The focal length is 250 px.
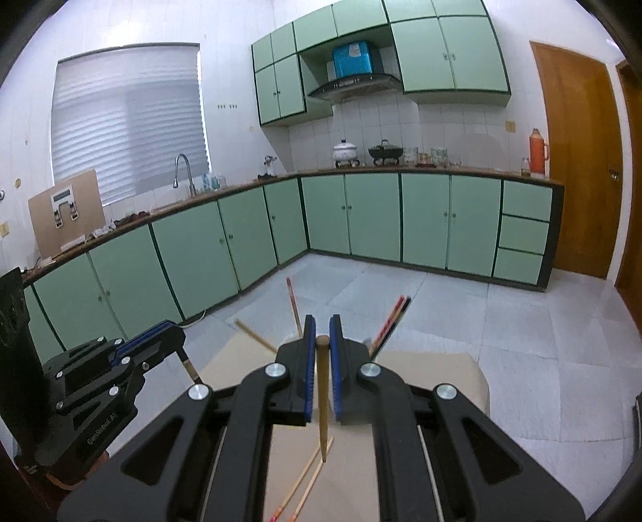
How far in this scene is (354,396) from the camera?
0.069 m

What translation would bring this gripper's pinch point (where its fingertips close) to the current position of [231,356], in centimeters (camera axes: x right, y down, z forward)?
(-21.4, 18.1, 39.1)

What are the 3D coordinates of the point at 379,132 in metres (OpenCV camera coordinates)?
(0.532, -1.217, 2.023)

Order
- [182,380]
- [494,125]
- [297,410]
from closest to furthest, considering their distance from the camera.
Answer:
[297,410], [182,380], [494,125]

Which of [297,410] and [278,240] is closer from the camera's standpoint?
[297,410]

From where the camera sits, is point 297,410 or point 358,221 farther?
point 358,221

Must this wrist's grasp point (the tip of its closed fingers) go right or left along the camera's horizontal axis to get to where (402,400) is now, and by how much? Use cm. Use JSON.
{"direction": "right", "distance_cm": 2.2}

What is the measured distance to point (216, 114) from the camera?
1841 millimetres

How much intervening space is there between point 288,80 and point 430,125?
4.437 ft

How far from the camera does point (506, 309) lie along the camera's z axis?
1.199 metres

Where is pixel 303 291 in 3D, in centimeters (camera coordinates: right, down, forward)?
(-13.4, 20.4, 175.9)

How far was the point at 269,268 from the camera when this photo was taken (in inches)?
78.70

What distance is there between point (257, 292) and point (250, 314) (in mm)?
295

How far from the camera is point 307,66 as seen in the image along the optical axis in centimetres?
177.7

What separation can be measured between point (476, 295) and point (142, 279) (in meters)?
2.108

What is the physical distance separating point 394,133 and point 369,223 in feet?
2.963

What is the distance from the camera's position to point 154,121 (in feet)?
4.594

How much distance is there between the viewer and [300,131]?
250.7cm

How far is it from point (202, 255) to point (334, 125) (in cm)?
180.9

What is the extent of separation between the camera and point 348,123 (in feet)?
7.089

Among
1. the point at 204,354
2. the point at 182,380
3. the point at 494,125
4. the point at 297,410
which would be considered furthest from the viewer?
the point at 494,125

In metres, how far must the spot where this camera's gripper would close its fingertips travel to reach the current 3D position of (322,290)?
1.620

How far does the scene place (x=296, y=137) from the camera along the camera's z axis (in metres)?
2.566

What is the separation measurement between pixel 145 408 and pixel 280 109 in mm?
2555

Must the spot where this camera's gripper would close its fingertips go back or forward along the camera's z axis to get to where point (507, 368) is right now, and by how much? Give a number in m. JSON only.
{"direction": "forward", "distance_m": 0.703}

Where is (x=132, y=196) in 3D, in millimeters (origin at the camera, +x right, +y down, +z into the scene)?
(-1450, -506, 1422)

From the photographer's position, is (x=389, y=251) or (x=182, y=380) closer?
(x=182, y=380)
